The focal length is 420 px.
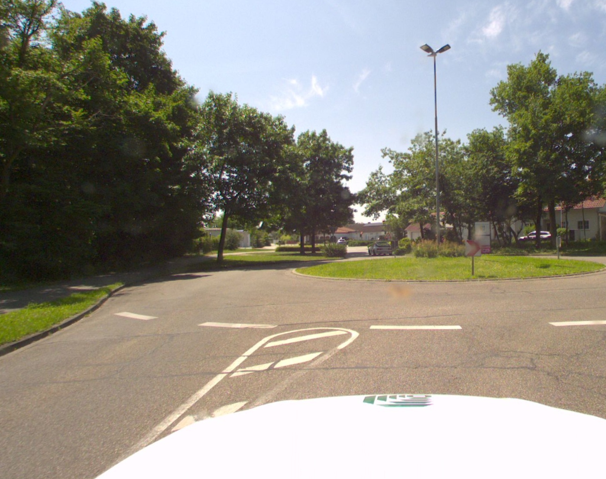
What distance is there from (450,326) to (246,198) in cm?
1981

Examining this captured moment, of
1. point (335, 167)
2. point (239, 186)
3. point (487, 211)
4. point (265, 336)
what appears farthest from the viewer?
point (335, 167)

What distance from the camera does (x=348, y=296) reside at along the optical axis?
10.4 meters

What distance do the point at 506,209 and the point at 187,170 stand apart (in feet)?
82.1

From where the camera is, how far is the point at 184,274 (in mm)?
21762

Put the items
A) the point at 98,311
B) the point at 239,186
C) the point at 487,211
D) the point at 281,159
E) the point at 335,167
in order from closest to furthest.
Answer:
the point at 98,311 → the point at 239,186 → the point at 281,159 → the point at 487,211 → the point at 335,167

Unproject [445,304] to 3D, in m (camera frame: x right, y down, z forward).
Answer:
(3.06, 1.37, 8.51)

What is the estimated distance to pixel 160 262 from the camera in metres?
32.3

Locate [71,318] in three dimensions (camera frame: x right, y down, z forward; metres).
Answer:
(-4.54, 1.58, 9.81)

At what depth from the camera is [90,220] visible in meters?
20.2

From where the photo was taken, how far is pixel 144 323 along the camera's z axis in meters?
8.78

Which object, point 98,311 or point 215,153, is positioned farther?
point 215,153

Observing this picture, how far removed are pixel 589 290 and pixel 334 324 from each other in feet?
22.1

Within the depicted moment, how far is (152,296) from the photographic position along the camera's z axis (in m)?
13.3

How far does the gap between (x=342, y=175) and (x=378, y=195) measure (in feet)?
14.8

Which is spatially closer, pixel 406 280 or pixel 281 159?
pixel 406 280

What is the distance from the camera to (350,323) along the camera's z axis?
23.4 feet

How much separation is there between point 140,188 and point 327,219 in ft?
77.1

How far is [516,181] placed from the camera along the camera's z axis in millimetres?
33412

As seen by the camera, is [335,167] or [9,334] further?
[335,167]

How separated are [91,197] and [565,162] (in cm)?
3220

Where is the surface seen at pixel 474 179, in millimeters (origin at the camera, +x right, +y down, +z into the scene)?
(15464, -5330, 35272)

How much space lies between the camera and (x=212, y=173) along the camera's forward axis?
2631 cm
